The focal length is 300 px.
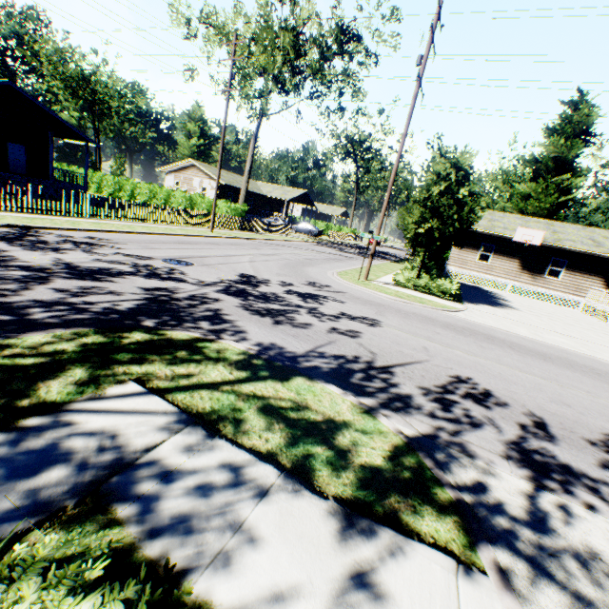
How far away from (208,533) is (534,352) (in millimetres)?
10800

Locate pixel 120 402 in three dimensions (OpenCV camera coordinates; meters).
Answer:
(-2.11, 1.13, 3.49)

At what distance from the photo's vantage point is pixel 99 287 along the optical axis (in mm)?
7016

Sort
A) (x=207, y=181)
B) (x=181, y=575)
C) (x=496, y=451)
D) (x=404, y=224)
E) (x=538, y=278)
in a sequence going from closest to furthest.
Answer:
(x=181, y=575) < (x=496, y=451) < (x=404, y=224) < (x=538, y=278) < (x=207, y=181)

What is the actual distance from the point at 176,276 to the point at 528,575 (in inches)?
370

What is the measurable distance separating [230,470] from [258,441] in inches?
19.5

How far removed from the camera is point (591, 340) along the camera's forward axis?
45.0 feet

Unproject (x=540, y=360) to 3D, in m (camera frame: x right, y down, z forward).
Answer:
(6.96, 1.64, 8.96)

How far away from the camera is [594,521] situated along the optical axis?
3359 mm

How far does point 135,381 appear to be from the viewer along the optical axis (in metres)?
3.92

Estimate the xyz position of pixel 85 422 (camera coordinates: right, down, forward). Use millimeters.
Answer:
(-2238, 1209, 3107)

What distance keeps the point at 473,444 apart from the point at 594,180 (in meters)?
62.9

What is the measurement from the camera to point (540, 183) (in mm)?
31781

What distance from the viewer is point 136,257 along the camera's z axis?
1053cm

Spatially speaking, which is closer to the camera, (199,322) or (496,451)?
(496,451)

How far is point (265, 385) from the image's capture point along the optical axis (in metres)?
4.45

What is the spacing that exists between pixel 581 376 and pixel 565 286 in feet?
66.3

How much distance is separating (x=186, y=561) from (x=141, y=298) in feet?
19.5

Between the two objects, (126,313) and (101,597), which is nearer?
(101,597)

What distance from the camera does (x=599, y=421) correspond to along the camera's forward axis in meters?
5.88

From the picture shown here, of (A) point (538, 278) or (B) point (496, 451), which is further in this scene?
(A) point (538, 278)

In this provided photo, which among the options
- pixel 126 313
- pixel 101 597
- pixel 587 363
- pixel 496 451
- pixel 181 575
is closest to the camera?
pixel 101 597

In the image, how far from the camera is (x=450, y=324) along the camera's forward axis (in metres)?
10.8
